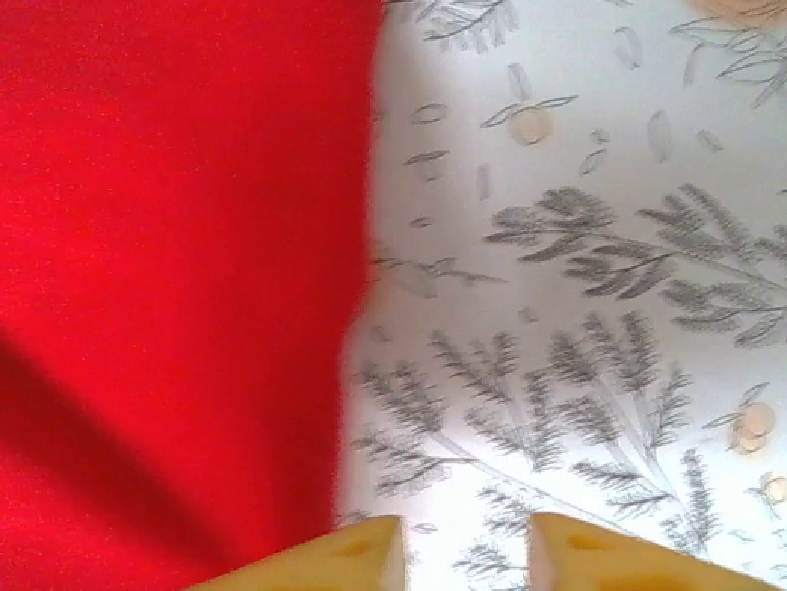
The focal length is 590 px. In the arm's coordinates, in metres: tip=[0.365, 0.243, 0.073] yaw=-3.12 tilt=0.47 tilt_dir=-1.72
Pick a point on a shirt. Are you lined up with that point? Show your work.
Shirt: pixel (154, 257)
Going straight down, the gripper lands at: (445, 462)
Gap right in the picture ~ -0.069 m
Gap up in the picture ~ 0.052 m
Picture right, in the arm's axes = (cos(yaw), sin(yaw)) = (cos(-3.12), sin(-3.12)) = (-1.000, -0.022)
Picture up, in the arm's axes = (-sin(yaw), cos(yaw)) = (0.022, -1.000)
Move = gap right * picture right + gap up * picture up = -0.069 * (-1.000, -0.022) + 0.052 * (0.022, -1.000) = (0.070, -0.050) m
Target = tip + move = (0.365, 0.243) + (0.070, -0.050) = (0.435, 0.193) m
Distance to move = sqrt(0.070**2 + (-0.050)**2) = 0.086 m
Lined up (within 0.02 m)? 0.086 >= 0.02, so no
